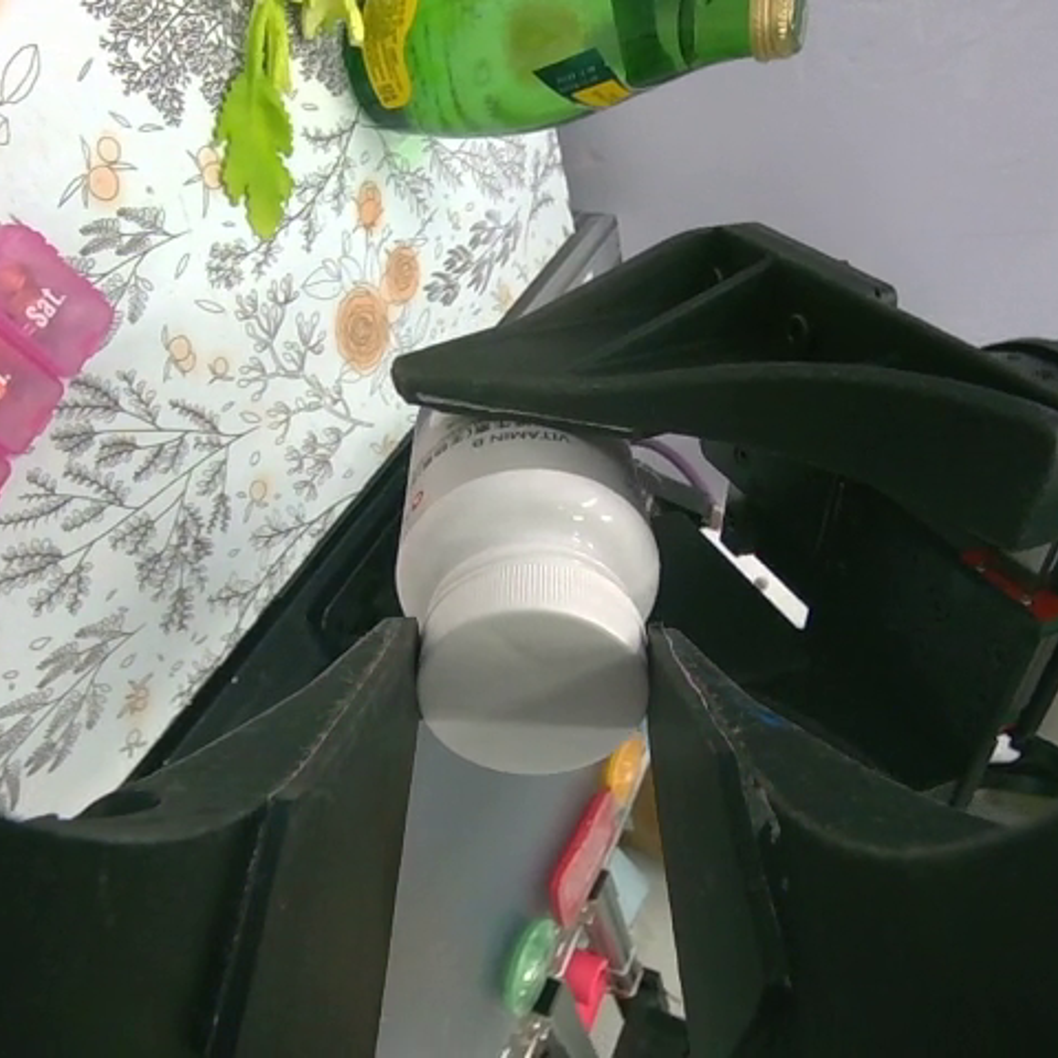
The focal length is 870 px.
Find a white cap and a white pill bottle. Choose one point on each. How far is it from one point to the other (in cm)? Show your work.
White cap: at (530, 684), depth ≈ 14.1 cm
White pill bottle: at (525, 563), depth ≈ 14.1 cm
Gap across the image ≈ 2.0 cm
Depth gap = 14.1 − 14.1 = 0.0 cm
Straight-line distance = √(gap across the image² + depth gap²) = √(2.0² + 0.0²) = 2.0 cm
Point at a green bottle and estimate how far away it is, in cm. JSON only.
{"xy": [441, 67], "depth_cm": 34.6}
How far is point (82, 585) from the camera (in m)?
0.295
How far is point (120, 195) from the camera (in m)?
0.285
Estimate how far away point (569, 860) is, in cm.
73.8
